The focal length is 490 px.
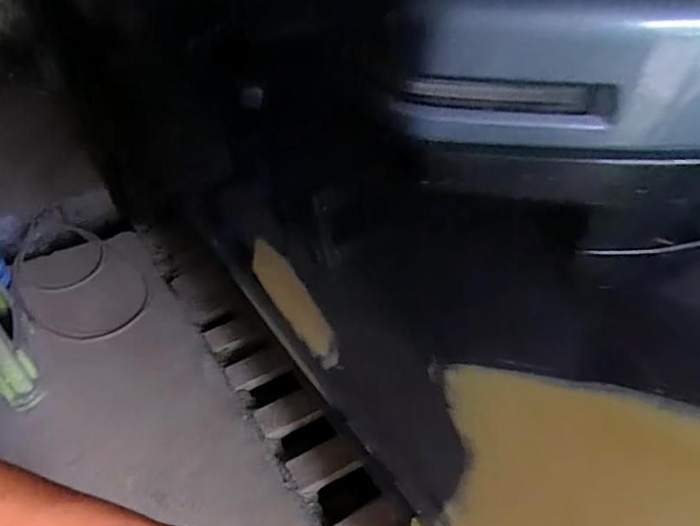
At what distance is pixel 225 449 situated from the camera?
1.447 metres

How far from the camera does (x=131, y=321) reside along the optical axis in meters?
1.781

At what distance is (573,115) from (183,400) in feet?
5.026

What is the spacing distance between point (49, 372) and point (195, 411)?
52.0 centimetres

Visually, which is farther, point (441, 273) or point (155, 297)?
point (155, 297)

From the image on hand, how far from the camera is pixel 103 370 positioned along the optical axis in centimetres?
158.0

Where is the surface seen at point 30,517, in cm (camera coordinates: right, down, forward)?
(-21.4, 17.0, 28.6)

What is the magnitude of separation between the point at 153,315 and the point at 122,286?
0.920 feet

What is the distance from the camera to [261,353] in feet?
5.577

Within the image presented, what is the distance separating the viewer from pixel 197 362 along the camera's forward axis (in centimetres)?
170.0

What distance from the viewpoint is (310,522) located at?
1.303 meters

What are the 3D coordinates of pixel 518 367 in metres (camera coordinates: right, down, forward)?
(0.170, 0.111, 0.531)

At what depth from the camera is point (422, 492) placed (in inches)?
52.44

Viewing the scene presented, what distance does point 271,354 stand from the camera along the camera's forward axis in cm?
168.6

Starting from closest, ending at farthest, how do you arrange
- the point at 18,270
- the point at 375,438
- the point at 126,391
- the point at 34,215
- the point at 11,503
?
the point at 11,503 < the point at 375,438 < the point at 126,391 < the point at 18,270 < the point at 34,215

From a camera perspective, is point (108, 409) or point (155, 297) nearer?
point (108, 409)

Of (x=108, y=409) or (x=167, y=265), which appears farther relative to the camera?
(x=167, y=265)

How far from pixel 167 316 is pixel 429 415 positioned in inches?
42.63

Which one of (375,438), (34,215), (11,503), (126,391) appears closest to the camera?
(11,503)

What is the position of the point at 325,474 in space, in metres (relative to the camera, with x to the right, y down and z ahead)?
(-0.072, 0.623, 1.391)

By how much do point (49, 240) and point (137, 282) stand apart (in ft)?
1.996

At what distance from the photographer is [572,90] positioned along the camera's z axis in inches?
11.94

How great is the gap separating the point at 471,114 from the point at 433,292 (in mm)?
1202
